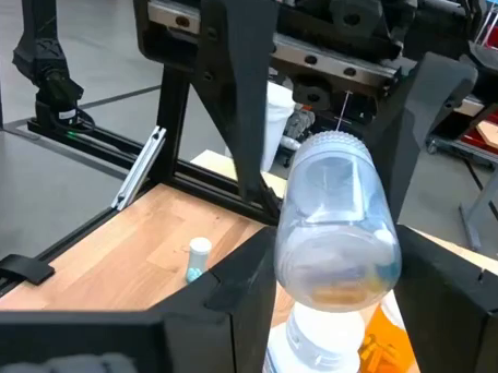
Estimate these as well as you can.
**Question:** How far should the jaws open to grab the bottle at (336, 245)? A rough figure will do. Tell me briefly.
**Answer:** Around 1 in across.

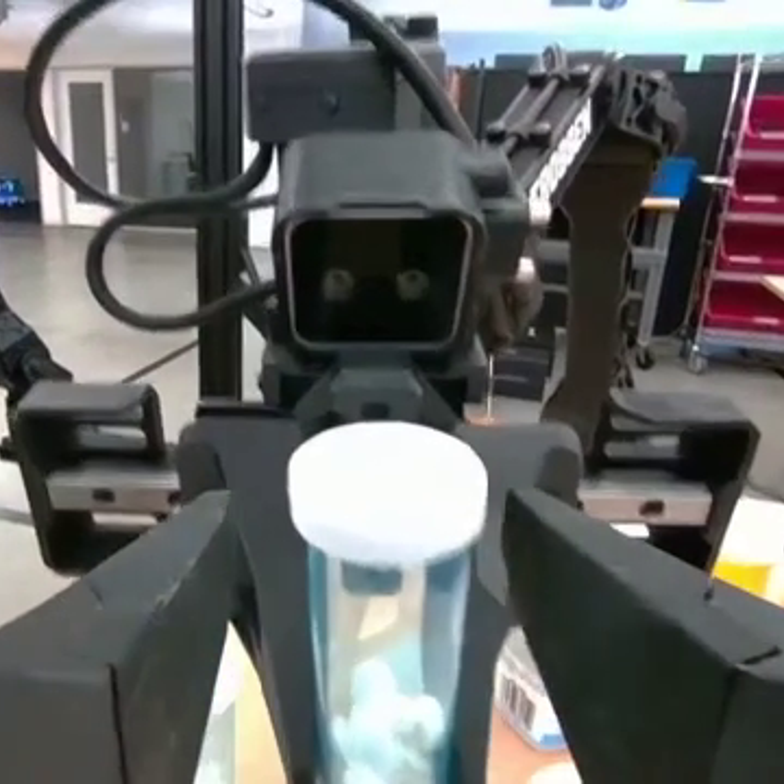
**Question:** How far should the jaws open to grab the white cap at (386, 478)? A rough figure will do. Tell me briefly.
**Answer:** Around 1 in across.

